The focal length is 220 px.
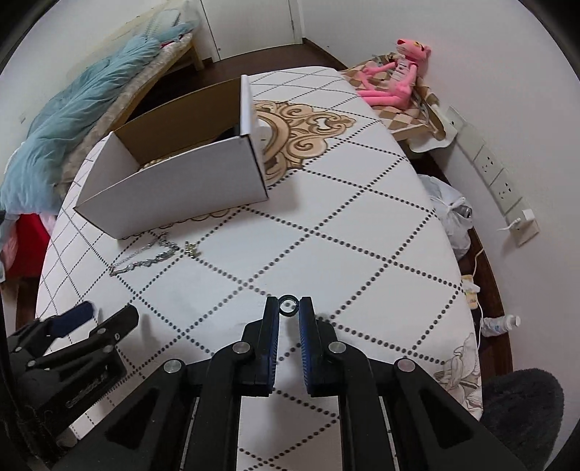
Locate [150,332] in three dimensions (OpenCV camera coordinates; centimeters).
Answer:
(-11.5, 7.8, 14.6)

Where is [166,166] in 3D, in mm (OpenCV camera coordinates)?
(-85, -49, 133)

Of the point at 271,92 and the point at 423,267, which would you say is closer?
the point at 423,267

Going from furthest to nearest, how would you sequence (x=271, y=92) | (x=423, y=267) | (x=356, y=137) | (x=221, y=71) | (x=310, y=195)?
(x=221, y=71), (x=271, y=92), (x=356, y=137), (x=310, y=195), (x=423, y=267)

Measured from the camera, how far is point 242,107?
0.146 meters

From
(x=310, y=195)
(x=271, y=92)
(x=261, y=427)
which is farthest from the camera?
(x=271, y=92)

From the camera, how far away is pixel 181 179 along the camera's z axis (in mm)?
149

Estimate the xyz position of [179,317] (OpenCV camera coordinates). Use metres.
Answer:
(-0.086, 0.063, 0.151)

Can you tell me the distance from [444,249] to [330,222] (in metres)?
0.099

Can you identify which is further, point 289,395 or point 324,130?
point 324,130

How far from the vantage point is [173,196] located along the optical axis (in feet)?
0.532

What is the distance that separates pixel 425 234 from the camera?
15.8 centimetres

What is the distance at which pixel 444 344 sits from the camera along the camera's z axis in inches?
4.63

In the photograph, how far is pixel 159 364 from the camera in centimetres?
13.3

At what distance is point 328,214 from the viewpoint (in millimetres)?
177

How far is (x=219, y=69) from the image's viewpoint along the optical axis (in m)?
1.568

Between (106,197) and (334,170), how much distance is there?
0.668 ft

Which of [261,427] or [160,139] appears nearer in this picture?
[261,427]

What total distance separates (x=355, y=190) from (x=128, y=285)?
0.226 m

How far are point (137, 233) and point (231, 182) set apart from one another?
0.124 meters

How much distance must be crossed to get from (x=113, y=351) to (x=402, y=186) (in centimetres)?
25.0

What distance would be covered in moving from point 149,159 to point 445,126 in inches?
29.32

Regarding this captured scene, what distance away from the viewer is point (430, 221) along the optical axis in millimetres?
163
